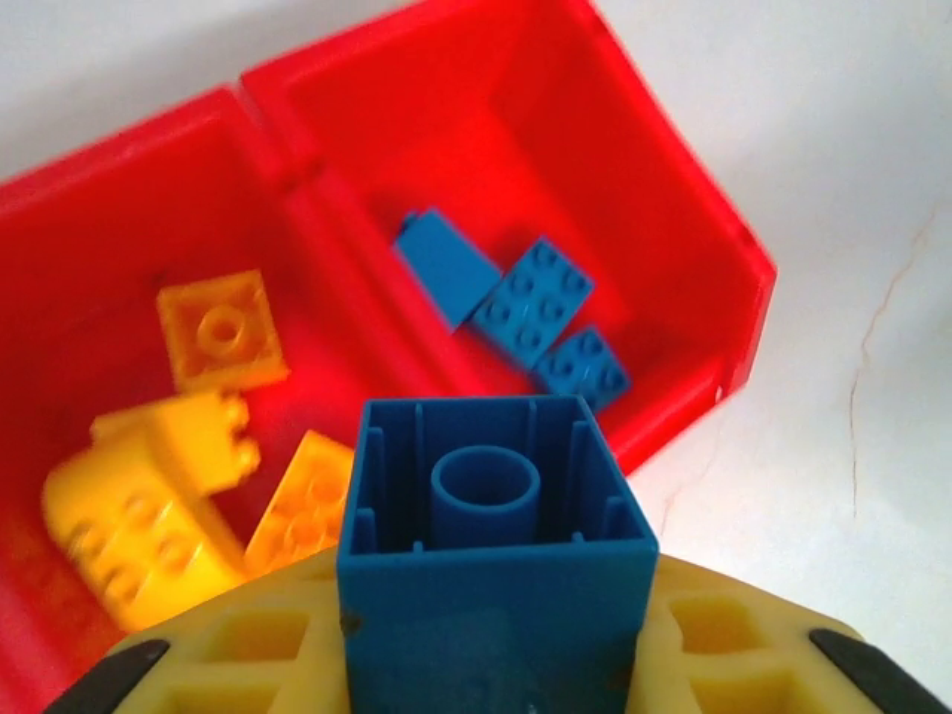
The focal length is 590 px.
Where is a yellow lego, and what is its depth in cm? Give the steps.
Location: (223, 342)
Edges: (208, 281), (234, 388)
Size in pixels = √((234 − 208)² + (388 − 281)²) = 110 px
Physical size ≈ 3.6 cm
Depth = focal length × physical size ÷ size in pixels = 590 × 3.6 ÷ 110 = 19.3 cm
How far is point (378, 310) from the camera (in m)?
0.17
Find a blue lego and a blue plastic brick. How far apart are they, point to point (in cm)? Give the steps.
Blue lego: pixel (451, 268), depth ≈ 22.1 cm
Blue plastic brick: pixel (497, 557), depth ≈ 5.7 cm
Difference across the image ≈ 5.4 cm
Depth difference = 22.1 − 5.7 = 16.4 cm
Total distance = √(difference across the image² + depth difference²) = √(5.4² + 16.4²) = 17.3 cm
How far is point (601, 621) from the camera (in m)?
0.06
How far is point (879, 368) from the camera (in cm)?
30.4
